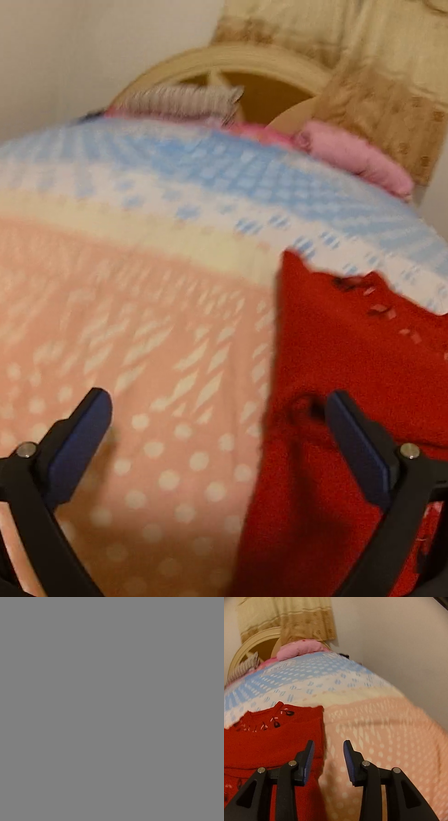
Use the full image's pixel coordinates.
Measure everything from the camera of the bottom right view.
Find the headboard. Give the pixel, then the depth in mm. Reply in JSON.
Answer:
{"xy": [258, 641], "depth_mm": 972}

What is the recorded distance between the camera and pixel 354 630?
4.482ft

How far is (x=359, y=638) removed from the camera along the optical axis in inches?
58.00

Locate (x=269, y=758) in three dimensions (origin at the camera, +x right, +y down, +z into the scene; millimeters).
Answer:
(-124, 93, 156)

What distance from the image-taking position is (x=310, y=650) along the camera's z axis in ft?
3.255

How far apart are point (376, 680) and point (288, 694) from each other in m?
0.364

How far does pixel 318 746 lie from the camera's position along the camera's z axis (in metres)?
0.176

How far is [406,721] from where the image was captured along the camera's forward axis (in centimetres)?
23.2

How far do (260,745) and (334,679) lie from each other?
0.354 m

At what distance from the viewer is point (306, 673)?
51.5cm

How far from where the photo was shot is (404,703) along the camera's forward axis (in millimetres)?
311

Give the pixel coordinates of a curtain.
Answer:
[286, 616]

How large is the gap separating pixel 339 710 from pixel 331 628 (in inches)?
60.82

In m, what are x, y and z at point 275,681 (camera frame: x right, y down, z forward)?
(-0.325, -0.156, 0.495)

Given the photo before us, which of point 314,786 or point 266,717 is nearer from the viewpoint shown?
point 314,786

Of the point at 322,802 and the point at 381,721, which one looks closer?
the point at 322,802

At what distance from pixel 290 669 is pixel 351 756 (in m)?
0.679

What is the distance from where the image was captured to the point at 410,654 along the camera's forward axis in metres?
0.798

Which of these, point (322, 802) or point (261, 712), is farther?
point (261, 712)
